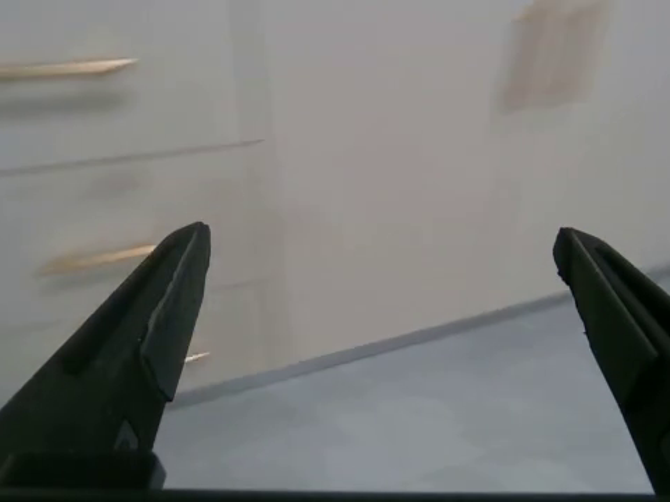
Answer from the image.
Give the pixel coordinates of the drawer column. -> (63, 154)
